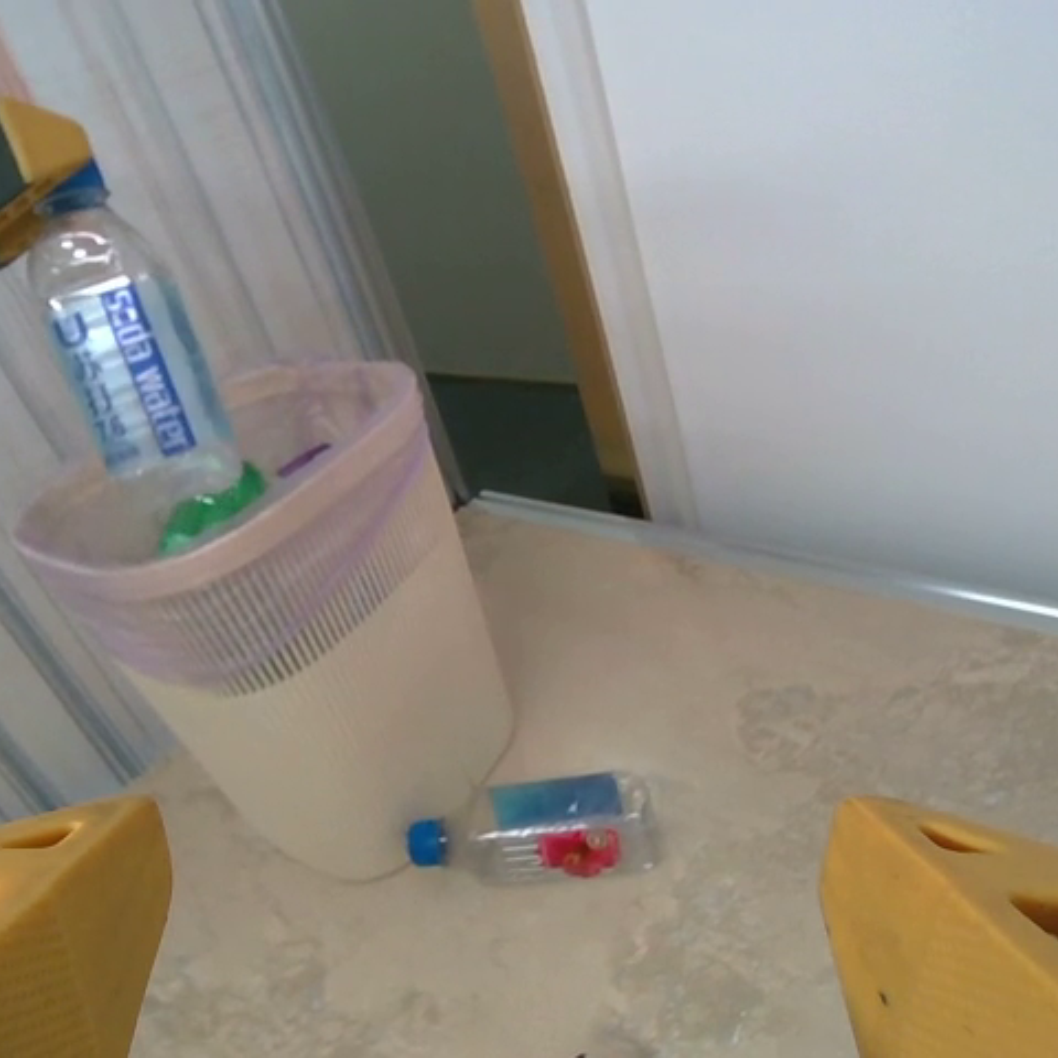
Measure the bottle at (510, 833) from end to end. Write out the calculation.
Real size ≈ 16.4 cm
Edges: (409, 844), (653, 818)
Apparent size = √((653 - 409)² + (844 - 818)²) = 245 px
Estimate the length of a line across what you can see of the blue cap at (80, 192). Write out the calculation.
Real size ≈ 2.9 cm
Edges: (52, 215), (102, 175)
Apparent size = √((102 - 52)² + (215 - 175)²) = 64 px
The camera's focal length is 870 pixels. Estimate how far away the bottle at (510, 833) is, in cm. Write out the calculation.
Distance = focal length × real size / apparent size = 870 × 16.4 / 245 = 58.2 cm
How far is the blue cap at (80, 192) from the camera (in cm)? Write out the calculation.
Distance = focal length × real size / apparent size = 870 × 2.9 / 64 = 39.4 cm
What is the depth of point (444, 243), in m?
3.062
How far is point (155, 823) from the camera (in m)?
0.093
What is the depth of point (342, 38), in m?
2.820
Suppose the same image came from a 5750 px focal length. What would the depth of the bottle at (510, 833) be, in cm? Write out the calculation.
Distance = focal length × real size / apparent size = 5750 × 16.4 / 245 = 384.9 cm
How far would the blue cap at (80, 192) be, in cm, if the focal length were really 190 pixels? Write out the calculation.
Distance = focal length × real size / apparent size = 190 × 2.9 / 64 = 8.6 cm
